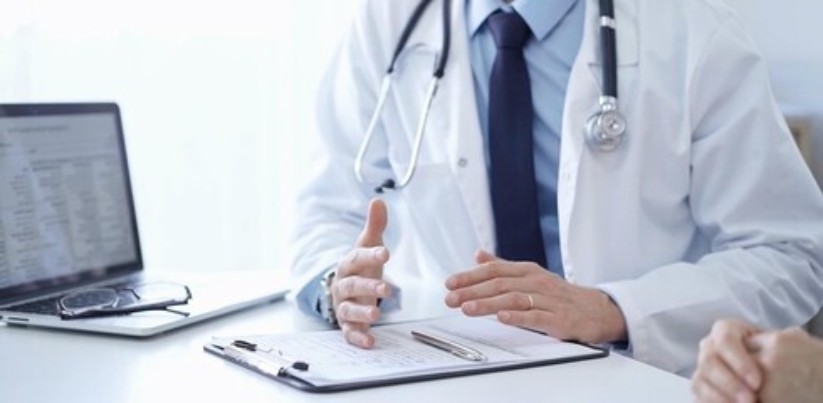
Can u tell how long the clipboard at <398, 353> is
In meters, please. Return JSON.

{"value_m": 0.356}

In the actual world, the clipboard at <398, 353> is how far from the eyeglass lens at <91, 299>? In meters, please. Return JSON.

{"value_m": 0.376}

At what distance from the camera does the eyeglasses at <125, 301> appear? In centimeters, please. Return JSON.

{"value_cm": 150.2}

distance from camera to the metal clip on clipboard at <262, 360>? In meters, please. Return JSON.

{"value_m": 1.275}

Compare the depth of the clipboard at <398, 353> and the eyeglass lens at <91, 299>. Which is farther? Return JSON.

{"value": "eyeglass lens"}

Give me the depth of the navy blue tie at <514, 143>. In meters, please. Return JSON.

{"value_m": 1.692}

